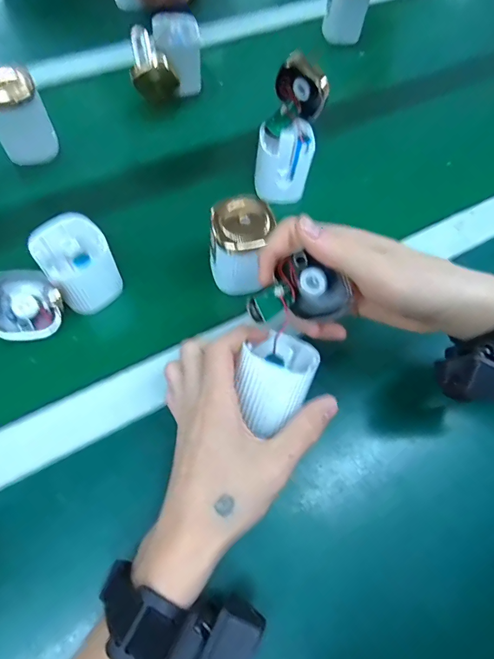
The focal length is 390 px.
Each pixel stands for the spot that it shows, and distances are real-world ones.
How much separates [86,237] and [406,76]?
1.01 meters

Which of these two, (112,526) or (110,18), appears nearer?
(112,526)

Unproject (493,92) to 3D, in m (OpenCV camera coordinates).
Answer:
(0.520, -0.500, 0.813)

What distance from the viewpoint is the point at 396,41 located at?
92.3 centimetres

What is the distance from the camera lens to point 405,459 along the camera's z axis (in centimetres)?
32.2

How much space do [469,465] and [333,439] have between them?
0.366 feet

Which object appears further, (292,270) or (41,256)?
(41,256)

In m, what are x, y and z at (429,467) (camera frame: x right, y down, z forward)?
(0.150, 0.113, 0.320)

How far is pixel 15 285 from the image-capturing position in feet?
1.06

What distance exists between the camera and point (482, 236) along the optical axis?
439 millimetres

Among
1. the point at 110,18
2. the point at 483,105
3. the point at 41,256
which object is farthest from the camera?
the point at 483,105

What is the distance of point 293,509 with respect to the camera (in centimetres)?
30.0

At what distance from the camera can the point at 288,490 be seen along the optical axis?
0.30 m

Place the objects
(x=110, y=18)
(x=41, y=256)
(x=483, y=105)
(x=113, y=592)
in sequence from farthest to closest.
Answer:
(x=483, y=105), (x=110, y=18), (x=41, y=256), (x=113, y=592)

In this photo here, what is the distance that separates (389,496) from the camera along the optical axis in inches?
12.30

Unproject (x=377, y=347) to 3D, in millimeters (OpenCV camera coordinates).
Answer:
(128, 18, 381)

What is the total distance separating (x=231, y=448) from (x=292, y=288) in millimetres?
119

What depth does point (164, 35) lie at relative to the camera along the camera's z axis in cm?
44.2

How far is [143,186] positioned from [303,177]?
18.7 centimetres

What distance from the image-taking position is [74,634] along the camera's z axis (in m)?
0.25

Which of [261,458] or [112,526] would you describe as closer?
[261,458]

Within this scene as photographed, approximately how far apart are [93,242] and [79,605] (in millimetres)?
277
